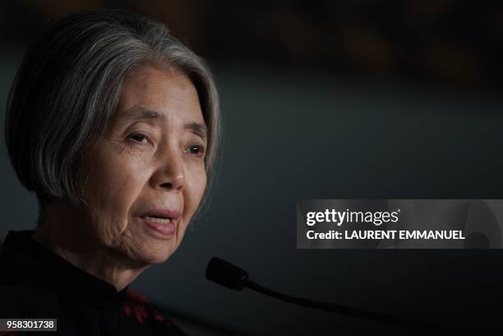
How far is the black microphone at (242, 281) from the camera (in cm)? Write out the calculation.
Edge pixels: (210, 261), (443, 334)
Real span parallel to the image plane ≈ 20.9 cm
Apparent span = √((443 - 210)² + (334 - 261)²) = 244 px
Focal length ≈ 2980 px
Depth = focal length × real span / apparent span = 2980 × 20.9 / 244 = 255.3 cm
